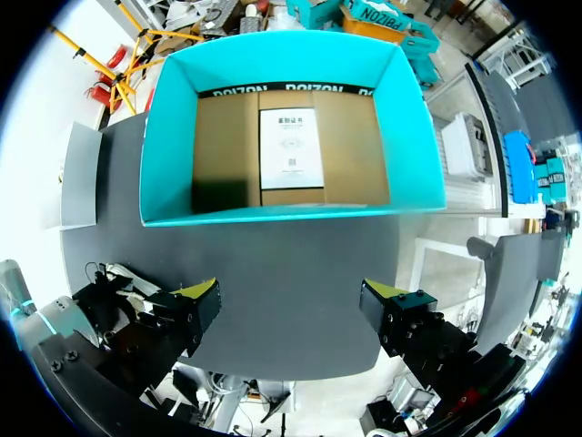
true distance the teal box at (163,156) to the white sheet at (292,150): 22.9 cm
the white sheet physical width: 11.3 cm
